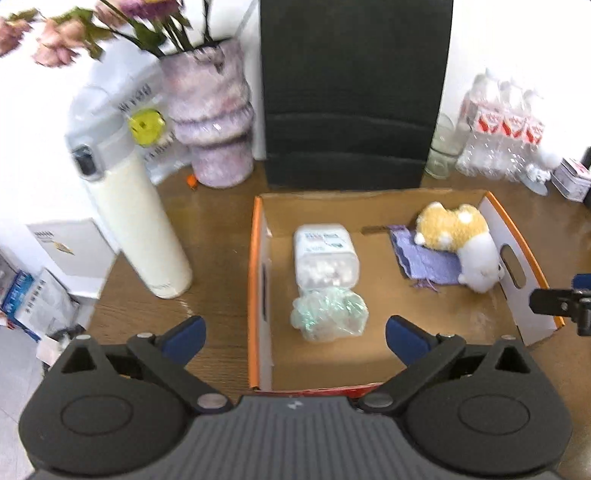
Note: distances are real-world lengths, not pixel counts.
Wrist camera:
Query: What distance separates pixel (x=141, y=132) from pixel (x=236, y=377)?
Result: 41.8 centimetres
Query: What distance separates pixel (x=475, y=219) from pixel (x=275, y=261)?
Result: 26.9 centimetres
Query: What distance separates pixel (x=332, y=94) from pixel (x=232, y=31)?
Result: 18.7 centimetres
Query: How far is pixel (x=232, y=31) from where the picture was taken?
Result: 33.8 centimetres
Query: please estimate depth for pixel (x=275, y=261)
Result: 35.8 centimetres
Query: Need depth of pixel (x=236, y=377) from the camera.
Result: 26.2 centimetres
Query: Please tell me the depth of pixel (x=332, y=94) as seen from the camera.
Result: 35.1 centimetres
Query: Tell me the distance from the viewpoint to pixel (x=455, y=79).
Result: 39.3 centimetres
